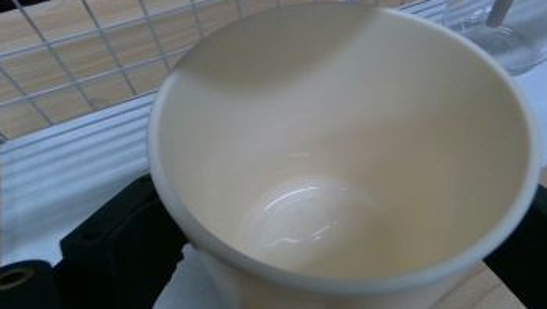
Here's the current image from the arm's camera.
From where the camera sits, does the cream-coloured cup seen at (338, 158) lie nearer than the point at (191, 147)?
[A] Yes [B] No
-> [B] No
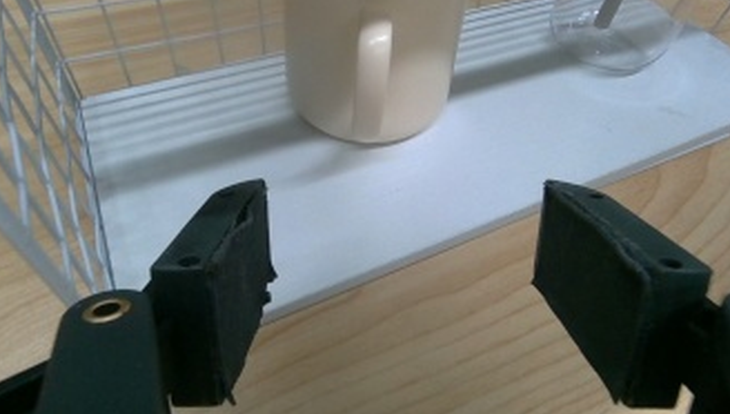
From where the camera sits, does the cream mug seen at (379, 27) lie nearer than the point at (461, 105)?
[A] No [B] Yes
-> [B] Yes
